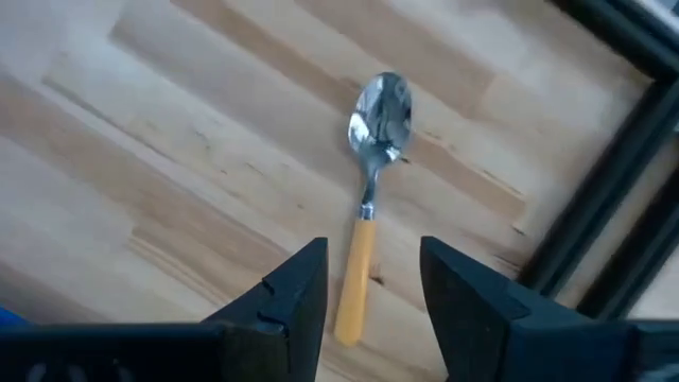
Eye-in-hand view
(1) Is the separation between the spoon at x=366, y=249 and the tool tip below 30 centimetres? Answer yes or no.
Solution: Yes
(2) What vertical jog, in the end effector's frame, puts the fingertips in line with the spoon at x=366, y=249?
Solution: 6.9 centimetres down
